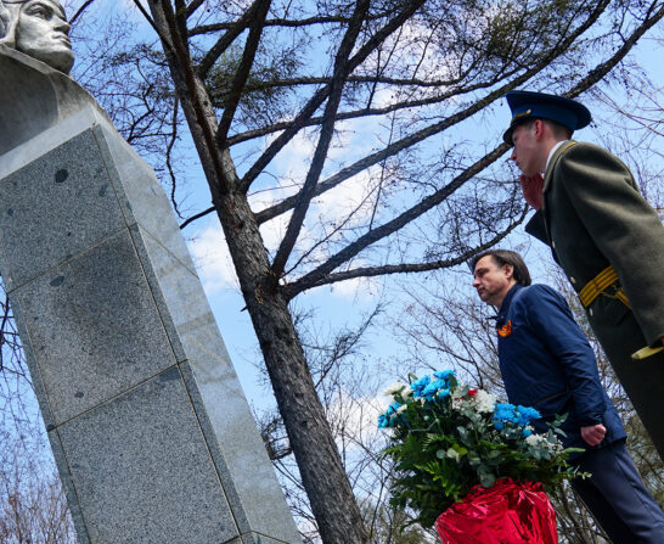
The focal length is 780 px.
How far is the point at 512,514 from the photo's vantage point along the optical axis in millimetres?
2579

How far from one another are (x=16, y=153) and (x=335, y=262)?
3656 millimetres

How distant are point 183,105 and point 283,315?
2.21 meters

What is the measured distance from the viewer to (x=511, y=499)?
2.63m

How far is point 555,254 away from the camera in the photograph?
2.99 m

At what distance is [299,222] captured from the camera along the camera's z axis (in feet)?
19.6

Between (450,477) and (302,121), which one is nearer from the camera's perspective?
(450,477)

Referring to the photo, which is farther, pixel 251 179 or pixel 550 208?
pixel 251 179

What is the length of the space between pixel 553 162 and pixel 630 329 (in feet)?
2.13

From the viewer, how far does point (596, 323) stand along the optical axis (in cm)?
268

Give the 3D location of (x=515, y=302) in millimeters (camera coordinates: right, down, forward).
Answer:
(809, 134, 3457)

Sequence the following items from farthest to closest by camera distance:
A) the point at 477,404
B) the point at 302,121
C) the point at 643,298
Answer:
the point at 302,121
the point at 477,404
the point at 643,298

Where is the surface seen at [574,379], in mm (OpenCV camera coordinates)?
(970, 428, 3129)

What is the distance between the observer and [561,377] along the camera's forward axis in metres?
3.23

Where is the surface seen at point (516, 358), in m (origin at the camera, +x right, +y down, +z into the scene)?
(0.79, 0.37, 3.36)

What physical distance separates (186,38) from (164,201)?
331cm

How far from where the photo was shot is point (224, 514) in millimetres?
2642

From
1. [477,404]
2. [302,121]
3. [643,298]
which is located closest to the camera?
[643,298]

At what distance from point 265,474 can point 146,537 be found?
1.85ft

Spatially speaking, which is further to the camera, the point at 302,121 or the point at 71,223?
the point at 302,121

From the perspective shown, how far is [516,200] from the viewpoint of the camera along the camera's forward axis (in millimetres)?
6972

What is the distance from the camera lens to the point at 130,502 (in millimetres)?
2715

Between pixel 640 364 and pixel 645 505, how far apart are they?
2.12 ft
